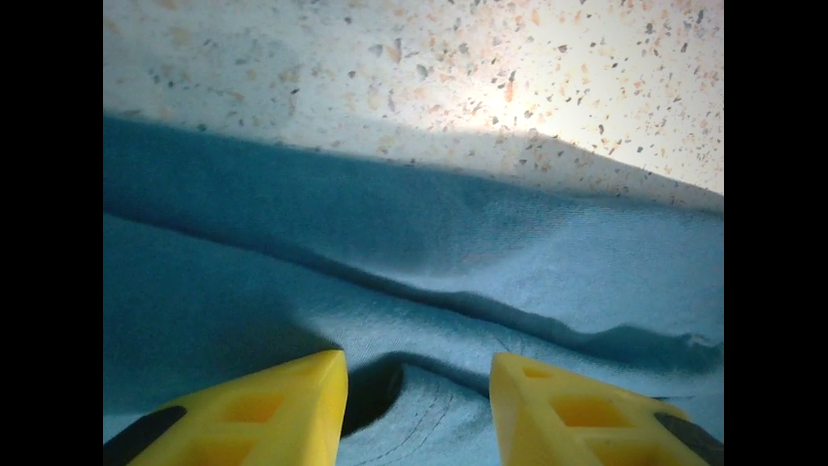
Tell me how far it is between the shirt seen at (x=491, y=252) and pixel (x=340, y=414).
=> 6.3 cm
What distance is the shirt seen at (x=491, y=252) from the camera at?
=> 11.8 cm
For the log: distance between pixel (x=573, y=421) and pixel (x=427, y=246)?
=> 5.6 cm
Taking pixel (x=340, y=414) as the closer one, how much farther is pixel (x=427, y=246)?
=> 2.1 cm
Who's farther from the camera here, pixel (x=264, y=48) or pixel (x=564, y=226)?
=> Pixel (x=564, y=226)
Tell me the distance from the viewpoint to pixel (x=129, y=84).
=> 8.3 cm
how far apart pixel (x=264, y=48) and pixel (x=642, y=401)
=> 11.0 cm
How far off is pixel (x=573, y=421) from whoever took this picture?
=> 7.1 cm
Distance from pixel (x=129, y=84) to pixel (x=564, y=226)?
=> 12.6 cm
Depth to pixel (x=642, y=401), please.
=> 6.6 cm
